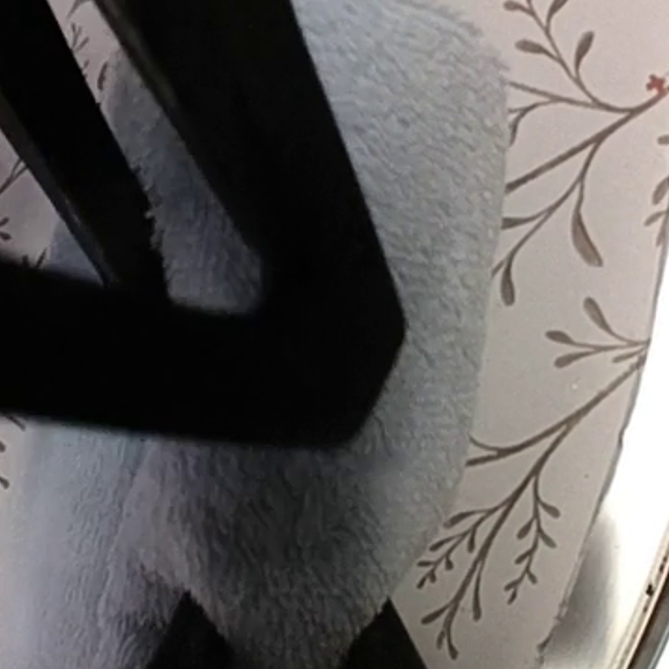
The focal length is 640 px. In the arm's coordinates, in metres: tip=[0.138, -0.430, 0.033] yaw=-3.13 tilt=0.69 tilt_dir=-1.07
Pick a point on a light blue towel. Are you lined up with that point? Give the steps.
Light blue towel: pixel (292, 544)
Where the gripper would land, going straight down: (286, 610)
Gap right in the image ≈ 0.010 m
Gap up in the image ≈ 0.017 m
Image right, in the arm's axes = (cos(yaw), sin(yaw)) = (cos(-3.13), sin(-3.13)) = (-1.000, -0.012)
Image up, in the arm's axes = (-sin(yaw), cos(yaw)) = (0.012, -1.000)
Move = gap right × image right + gap up × image up = 0.010 × (-1.000, -0.012) + 0.017 × (0.012, -1.000) = (-0.010, -0.017) m
Goal = tip + move = (0.138, -0.430) + (-0.010, -0.017) = (0.128, -0.447) m
Length of the move = √((-0.010)² + (-0.017)²) = 0.01972 m
Lined up (within 0.02 m)? 0.01972 < 0.02, so yes
